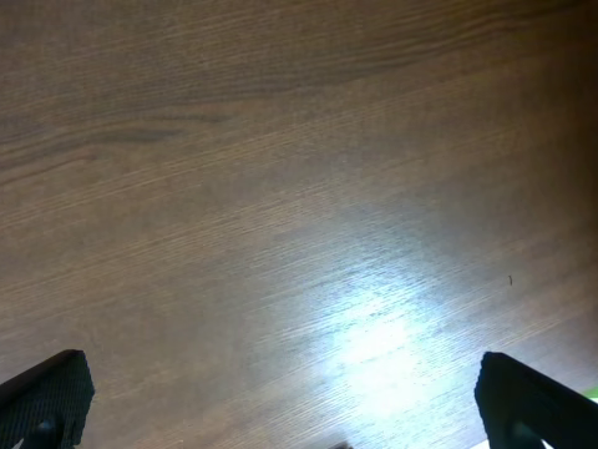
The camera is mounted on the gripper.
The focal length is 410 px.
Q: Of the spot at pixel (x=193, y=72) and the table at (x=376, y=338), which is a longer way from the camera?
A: The table at (x=376, y=338)
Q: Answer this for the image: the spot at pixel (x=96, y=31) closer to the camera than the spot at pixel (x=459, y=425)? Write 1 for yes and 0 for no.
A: 1
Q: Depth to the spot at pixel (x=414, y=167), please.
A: About 0.359 m
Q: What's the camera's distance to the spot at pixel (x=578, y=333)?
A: About 0.449 m
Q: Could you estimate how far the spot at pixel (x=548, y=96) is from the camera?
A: About 0.391 m
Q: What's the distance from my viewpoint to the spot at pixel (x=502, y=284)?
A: About 0.408 m
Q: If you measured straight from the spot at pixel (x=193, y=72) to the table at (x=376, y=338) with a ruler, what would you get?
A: About 0.275 m
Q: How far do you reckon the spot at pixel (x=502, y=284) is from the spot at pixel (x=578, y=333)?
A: About 0.124 m
